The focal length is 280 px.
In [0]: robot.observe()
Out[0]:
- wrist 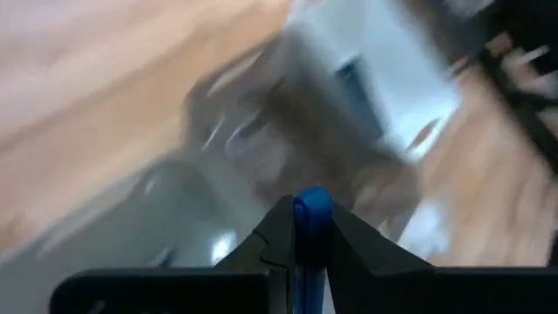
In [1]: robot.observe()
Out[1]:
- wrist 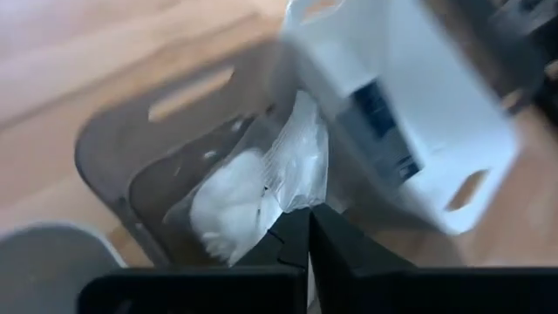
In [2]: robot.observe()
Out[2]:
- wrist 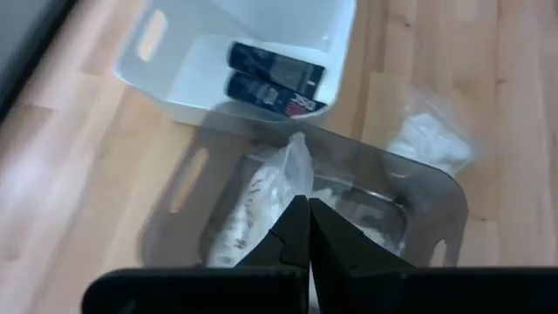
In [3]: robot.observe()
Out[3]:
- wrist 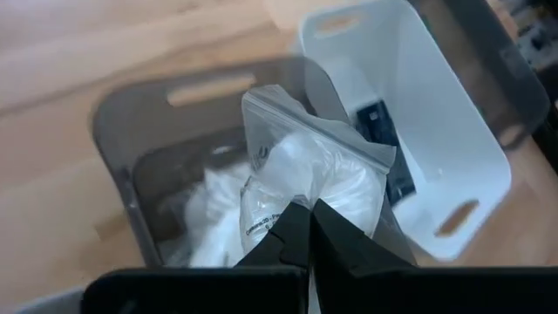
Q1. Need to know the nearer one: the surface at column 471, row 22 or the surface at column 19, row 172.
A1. the surface at column 19, row 172

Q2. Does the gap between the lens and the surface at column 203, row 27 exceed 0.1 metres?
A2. yes

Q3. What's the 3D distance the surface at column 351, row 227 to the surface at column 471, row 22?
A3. about 0.417 metres

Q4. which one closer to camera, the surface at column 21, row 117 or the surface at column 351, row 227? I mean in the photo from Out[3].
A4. the surface at column 351, row 227

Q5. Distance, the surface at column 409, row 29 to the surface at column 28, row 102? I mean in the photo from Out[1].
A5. about 0.303 metres

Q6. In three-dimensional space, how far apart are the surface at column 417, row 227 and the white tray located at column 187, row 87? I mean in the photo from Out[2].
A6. about 0.282 metres

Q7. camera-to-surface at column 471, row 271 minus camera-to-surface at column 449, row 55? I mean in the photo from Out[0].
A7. about -0.442 metres

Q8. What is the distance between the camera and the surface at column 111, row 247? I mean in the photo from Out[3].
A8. about 0.180 metres

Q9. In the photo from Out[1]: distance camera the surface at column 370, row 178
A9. about 0.194 metres

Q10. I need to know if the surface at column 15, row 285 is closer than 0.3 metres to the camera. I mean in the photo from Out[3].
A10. yes

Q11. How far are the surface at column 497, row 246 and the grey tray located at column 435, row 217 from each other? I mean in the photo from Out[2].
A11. about 0.056 metres

